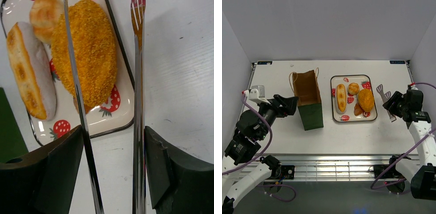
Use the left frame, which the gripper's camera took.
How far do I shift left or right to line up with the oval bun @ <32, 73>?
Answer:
0.164 meters to the left
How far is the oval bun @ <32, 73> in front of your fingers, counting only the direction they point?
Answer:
0.181 meters
